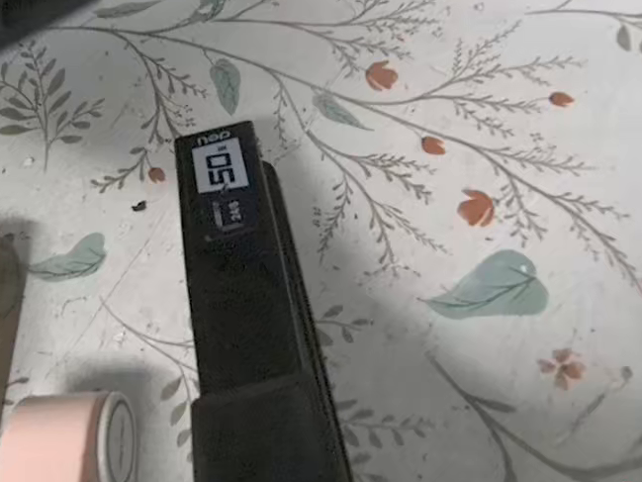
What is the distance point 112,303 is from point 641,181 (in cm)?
16.6

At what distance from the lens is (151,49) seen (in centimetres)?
24.3

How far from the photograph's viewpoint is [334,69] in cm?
23.4

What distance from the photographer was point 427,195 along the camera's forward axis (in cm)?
21.2

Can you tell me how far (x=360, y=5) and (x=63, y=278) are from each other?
139 mm

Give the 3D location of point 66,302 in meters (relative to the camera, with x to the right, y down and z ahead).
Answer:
(-0.082, 0.018, 0.207)

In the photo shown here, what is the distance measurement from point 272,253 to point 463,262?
69 millimetres

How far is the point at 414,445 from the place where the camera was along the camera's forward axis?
182mm

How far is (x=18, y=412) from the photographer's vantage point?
0.165 metres

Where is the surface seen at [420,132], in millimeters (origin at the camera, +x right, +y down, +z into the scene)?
(31, -34, 222)

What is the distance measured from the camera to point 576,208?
208 millimetres

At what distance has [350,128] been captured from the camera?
22.4 centimetres

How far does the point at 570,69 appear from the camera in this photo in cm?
22.8

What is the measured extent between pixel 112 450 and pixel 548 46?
0.183 meters

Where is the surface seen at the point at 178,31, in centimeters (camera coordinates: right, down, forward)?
(-5.5, -7.5, 24.6)

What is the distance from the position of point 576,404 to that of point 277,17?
0.157 metres

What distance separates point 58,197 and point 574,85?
6.92 inches

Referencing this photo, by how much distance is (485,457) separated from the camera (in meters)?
0.180
